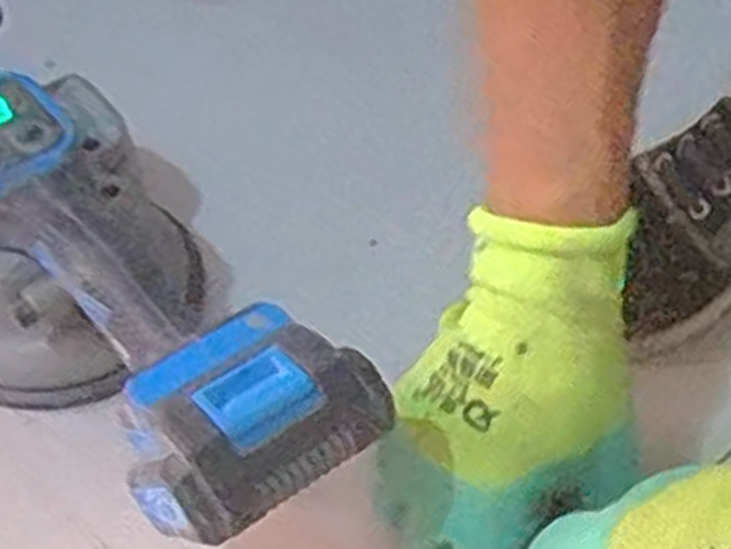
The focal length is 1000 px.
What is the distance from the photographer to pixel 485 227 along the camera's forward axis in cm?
38.5

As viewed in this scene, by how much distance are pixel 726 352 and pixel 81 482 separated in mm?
308

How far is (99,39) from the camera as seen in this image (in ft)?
2.172

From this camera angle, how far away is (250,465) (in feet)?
0.986

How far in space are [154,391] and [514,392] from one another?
0.125 metres

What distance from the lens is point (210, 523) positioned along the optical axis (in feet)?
0.963

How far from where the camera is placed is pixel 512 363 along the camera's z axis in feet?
1.180

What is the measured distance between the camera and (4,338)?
1.553 feet

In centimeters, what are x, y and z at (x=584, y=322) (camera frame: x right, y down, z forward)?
(7.9, 1.8, 35.9)

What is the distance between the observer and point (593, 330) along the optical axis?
359mm

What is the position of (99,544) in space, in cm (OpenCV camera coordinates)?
(-11.4, 11.6, 42.8)

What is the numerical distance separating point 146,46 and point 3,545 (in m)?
0.352

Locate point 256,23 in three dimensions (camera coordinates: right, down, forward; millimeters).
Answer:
(-73, -167, 708)

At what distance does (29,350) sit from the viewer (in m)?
0.473

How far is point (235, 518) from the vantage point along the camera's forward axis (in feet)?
0.972
